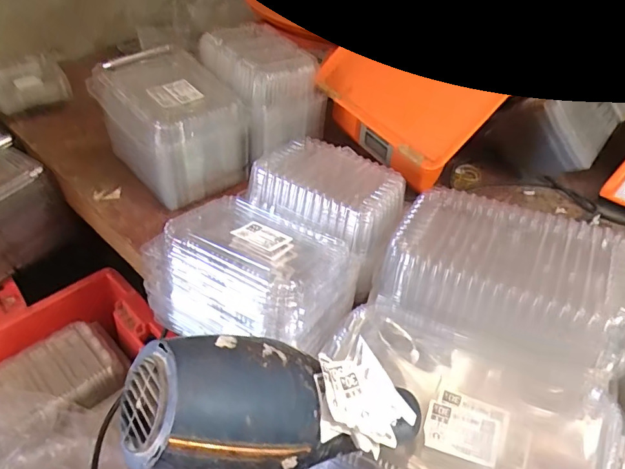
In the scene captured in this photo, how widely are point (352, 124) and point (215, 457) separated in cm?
74.7

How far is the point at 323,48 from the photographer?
3.596 feet

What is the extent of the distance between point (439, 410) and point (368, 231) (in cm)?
23.9

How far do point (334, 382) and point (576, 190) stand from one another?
748mm

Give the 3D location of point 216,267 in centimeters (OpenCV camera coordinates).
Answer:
(-9.9, 3.4, 50.1)

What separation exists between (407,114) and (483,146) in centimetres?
23.8

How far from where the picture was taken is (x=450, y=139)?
0.738 m

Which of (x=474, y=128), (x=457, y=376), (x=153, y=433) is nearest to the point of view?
(x=153, y=433)

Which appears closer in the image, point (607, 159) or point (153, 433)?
point (153, 433)

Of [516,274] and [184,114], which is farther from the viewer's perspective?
[184,114]

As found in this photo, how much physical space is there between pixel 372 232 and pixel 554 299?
22.0 centimetres

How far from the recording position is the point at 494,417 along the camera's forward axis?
0.419m

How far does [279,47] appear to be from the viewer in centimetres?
88.6

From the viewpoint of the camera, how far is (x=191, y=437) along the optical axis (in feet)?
0.798

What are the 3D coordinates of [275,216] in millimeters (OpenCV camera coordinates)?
(-50, -25, 654)

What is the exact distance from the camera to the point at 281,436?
27.1cm

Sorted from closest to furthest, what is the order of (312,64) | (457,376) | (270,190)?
(457,376), (270,190), (312,64)

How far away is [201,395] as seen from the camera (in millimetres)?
251

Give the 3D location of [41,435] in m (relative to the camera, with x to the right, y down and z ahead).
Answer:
(-0.439, 0.326, 0.785)

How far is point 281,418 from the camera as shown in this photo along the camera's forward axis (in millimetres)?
273

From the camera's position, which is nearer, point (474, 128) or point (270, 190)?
point (270, 190)

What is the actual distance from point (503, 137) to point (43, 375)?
1005 millimetres

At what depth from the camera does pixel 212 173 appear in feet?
2.675
